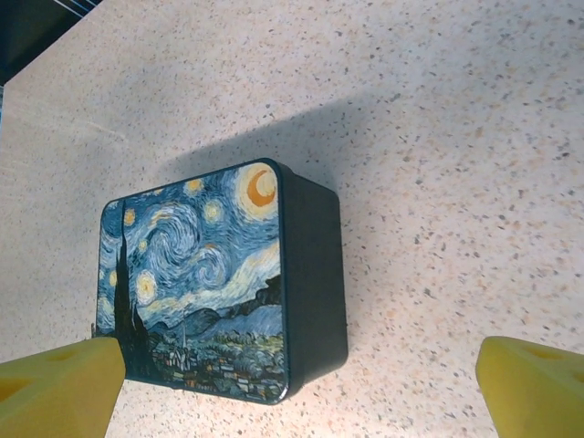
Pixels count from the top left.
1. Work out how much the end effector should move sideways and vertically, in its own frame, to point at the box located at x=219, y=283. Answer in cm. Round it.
left by 4 and down by 5
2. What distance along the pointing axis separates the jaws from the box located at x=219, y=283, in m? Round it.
0.10
